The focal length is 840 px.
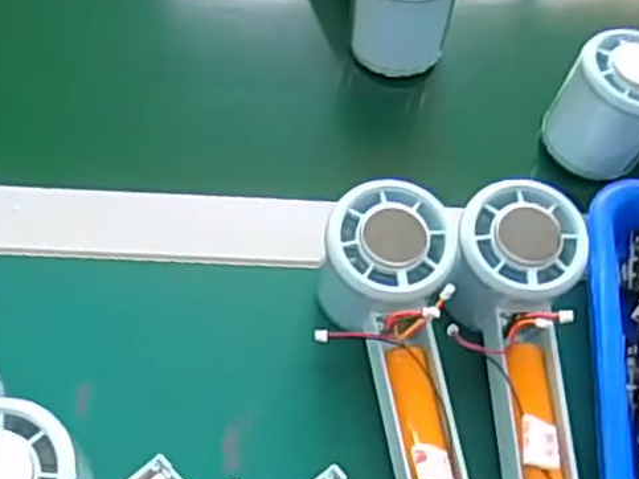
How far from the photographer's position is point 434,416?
36.1cm

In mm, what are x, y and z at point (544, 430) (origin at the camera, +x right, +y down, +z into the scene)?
(97, 83, 359)

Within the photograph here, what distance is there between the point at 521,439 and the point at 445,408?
3.5 centimetres

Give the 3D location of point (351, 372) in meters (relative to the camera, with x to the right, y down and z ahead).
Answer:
(0.015, 0.064, 0.397)

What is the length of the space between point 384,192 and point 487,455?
0.129 m

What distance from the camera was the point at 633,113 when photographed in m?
0.443

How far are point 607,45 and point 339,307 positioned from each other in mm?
195

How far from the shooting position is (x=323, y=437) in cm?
37.9

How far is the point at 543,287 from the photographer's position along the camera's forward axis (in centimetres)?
37.3

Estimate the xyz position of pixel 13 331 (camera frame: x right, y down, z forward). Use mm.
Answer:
(-149, 45, 403)

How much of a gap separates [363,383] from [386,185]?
0.305ft

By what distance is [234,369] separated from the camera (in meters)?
0.401

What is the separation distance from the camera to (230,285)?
1.421ft

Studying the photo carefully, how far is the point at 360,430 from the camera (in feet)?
1.253

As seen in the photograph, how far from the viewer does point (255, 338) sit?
1.349ft

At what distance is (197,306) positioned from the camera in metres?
0.425

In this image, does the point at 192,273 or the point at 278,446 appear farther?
the point at 192,273

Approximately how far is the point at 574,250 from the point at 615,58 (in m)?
0.124

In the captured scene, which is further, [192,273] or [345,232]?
[192,273]

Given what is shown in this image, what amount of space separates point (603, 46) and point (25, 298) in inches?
12.70

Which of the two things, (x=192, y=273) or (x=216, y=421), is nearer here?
(x=216, y=421)
